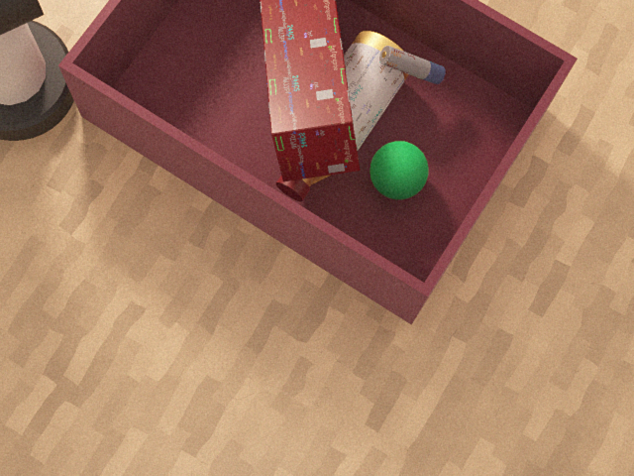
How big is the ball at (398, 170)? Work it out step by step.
Real size ≈ 5.3 cm
Edges: (378, 190), (419, 150)
Apparent size = sqrt((419 - 378)^2 + (190 - 150)^2) = 57 px
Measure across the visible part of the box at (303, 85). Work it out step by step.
Real size ≈ 7.0 cm
Edges: (267, 91), (347, 80)
Apparent size = sqrt((347 - 267)^2 + (91 - 80)^2) = 81 px
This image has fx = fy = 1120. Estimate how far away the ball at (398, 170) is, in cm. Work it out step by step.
Distance = focal length * real size / apparent size = 1120 * 5.3 / 57 = 104.1 cm
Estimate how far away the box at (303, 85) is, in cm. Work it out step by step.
Distance = focal length * real size / apparent size = 1120 * 7.0 / 81 = 96.8 cm
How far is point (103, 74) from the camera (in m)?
1.068
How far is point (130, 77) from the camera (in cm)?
111.1
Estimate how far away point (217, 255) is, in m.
1.068
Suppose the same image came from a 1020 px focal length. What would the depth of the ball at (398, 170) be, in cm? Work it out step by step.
Distance = focal length * real size / apparent size = 1020 * 5.3 / 57 = 94.8 cm
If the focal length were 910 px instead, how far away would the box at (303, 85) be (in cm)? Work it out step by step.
Distance = focal length * real size / apparent size = 910 * 7.0 / 81 = 78.6 cm
